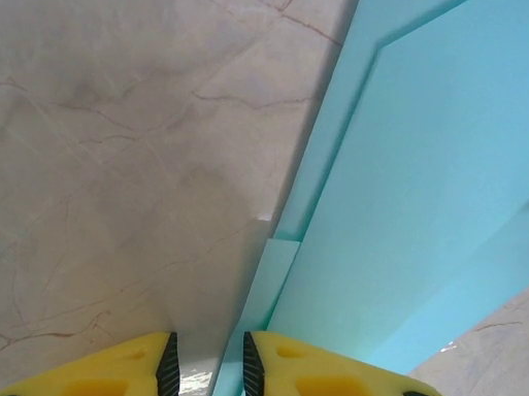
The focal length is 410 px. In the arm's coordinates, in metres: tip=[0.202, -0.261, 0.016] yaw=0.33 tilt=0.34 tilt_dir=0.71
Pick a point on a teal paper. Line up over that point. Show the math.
Teal paper: at (278, 254)
Where the gripper would land: (208, 345)
Error right in the picture ≈ 0.017 m
Error up in the picture ≈ 0.022 m
Picture right, in the arm's axes = (cos(yaw), sin(yaw)) = (cos(0.33), sin(0.33)) = (0.946, 0.324)
Picture up, in the arm's axes = (-sin(yaw), cos(yaw)) = (-0.324, 0.946)
Move = error right × picture right + error up × picture up = 0.017 × (0.946, 0.324) + 0.022 × (-0.324, 0.946) = (0.009, 0.026) m
Goal = tip + move = (0.202, -0.261) + (0.009, 0.026) = (0.211, -0.235) m
Distance to move = √(0.009² + 0.026²) = 0.028 m
Lined up already (within 0.02 m)? 0.028 ≥ 0.02, so no
